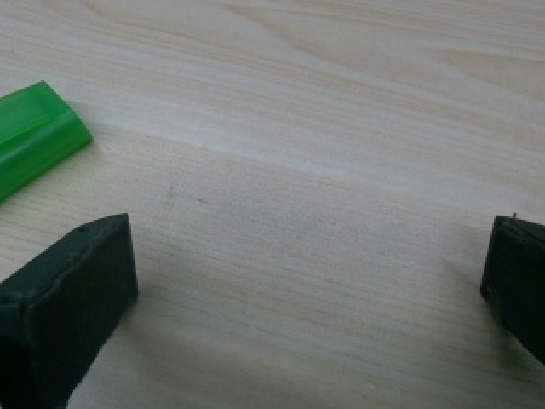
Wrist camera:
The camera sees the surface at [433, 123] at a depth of 12.5 cm.
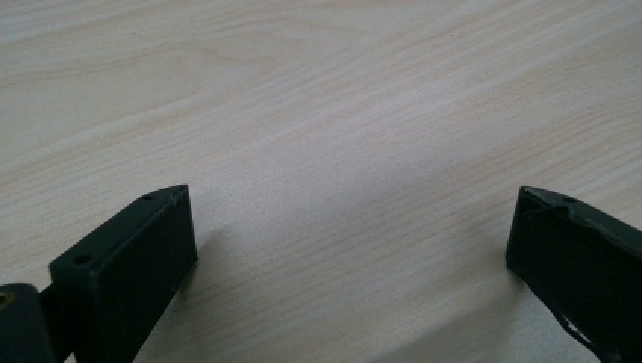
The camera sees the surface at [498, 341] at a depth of 8.9 cm.
